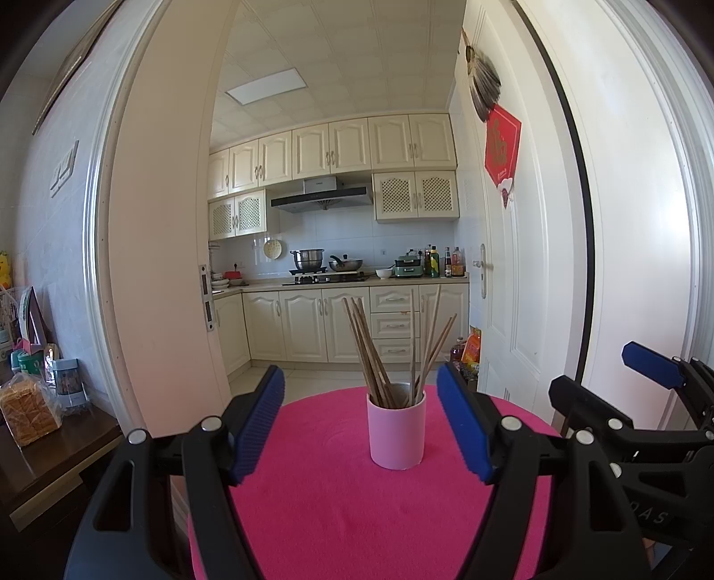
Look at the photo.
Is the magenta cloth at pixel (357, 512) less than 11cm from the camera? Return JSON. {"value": false}
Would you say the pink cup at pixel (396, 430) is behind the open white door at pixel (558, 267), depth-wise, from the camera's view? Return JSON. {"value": false}
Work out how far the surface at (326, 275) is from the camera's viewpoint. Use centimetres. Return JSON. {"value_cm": 244.0}
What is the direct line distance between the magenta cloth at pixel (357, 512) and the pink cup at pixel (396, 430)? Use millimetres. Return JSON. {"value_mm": 118}
